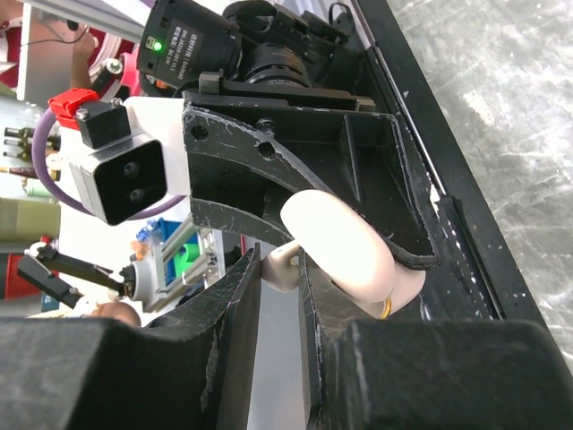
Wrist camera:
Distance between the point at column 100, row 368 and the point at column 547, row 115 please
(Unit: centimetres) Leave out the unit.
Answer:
38.7
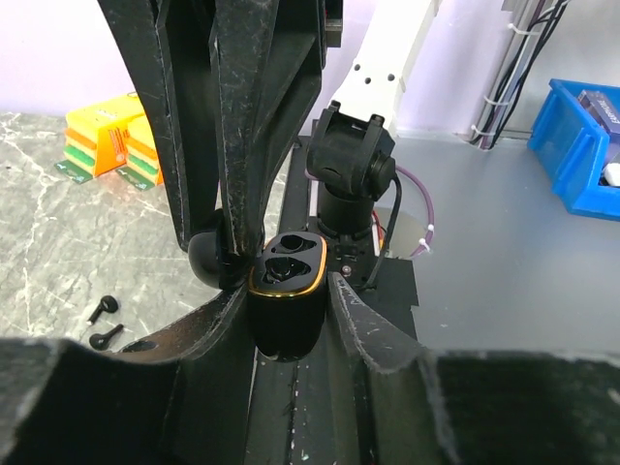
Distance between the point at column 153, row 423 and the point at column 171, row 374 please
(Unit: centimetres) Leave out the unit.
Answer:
0.8
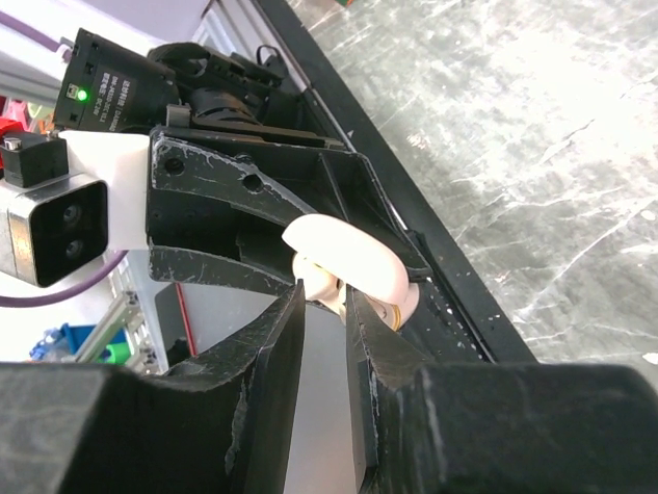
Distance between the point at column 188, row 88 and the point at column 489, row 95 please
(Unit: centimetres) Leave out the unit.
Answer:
26.8
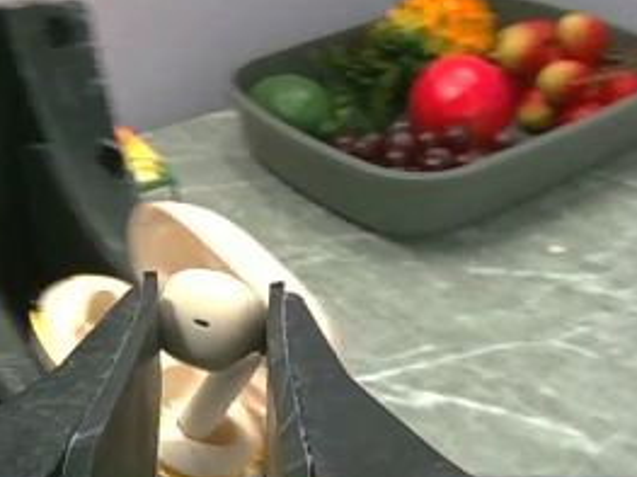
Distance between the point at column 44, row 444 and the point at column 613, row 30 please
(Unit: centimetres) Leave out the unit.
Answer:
82.2
